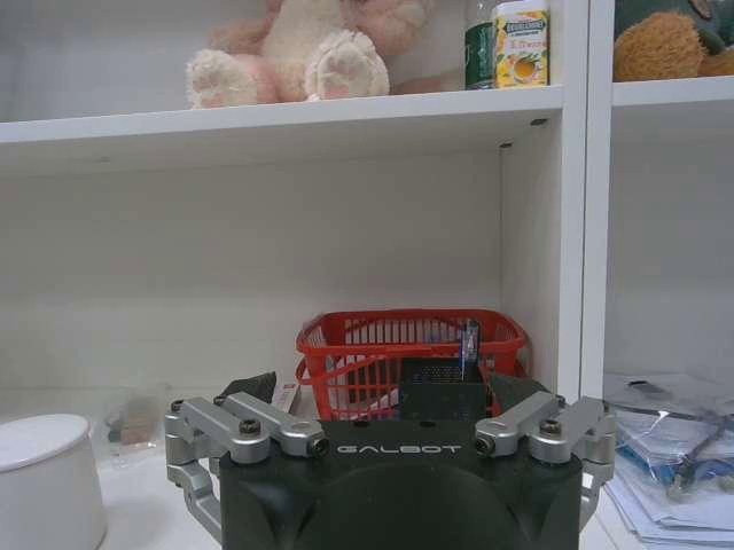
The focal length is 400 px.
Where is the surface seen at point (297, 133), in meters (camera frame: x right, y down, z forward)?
(-0.061, -0.115, 0.360)

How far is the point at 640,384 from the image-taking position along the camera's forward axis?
444 millimetres

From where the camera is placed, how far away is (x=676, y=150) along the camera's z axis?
0.485 m

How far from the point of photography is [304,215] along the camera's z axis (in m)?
0.524

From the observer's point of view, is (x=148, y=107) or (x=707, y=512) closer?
(x=707, y=512)

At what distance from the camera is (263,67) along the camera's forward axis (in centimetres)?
38.0

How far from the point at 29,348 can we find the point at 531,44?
2.465 ft

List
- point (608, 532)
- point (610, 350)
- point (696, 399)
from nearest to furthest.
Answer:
point (608, 532), point (696, 399), point (610, 350)

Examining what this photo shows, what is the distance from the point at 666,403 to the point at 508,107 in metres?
0.331

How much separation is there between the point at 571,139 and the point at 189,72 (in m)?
0.328

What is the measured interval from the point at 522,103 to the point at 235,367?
1.567 ft

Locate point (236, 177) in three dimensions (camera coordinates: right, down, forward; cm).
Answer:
(-16.9, -11.0, 52.7)

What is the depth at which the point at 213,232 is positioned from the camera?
538 millimetres

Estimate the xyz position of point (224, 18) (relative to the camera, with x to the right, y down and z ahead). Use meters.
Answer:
(-0.181, -0.310, 0.507)

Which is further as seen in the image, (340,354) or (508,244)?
(508,244)

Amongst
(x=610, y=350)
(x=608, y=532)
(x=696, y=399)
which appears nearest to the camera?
(x=608, y=532)

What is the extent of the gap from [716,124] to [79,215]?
0.759m

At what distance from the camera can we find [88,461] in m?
0.290

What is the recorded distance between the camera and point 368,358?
0.384 meters

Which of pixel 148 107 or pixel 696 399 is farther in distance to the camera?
pixel 148 107

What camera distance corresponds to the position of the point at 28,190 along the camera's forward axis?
55.6 cm

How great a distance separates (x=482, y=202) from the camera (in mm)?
501

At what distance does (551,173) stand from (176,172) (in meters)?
0.459
